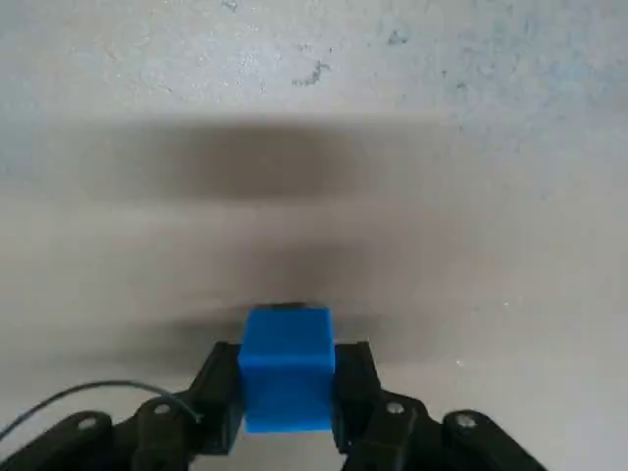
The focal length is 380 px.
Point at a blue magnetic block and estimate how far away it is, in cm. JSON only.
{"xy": [287, 370], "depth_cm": 12.5}
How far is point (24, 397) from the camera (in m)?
0.173
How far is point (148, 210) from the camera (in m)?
0.152
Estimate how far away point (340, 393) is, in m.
0.112
